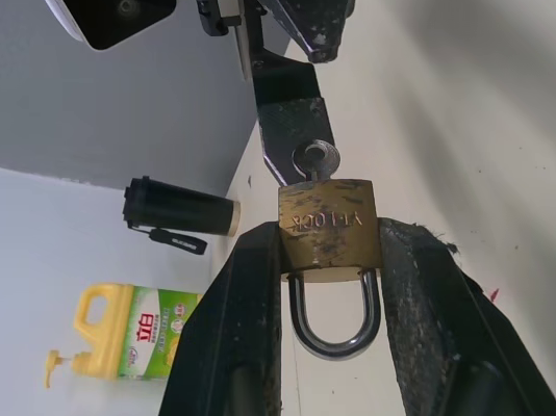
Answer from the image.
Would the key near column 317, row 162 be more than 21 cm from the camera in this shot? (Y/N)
N
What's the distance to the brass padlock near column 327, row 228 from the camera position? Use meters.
0.09
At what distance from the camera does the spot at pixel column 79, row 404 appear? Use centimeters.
54
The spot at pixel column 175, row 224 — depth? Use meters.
0.59
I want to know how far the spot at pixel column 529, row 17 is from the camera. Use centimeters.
18
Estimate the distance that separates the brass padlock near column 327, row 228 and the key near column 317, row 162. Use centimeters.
3
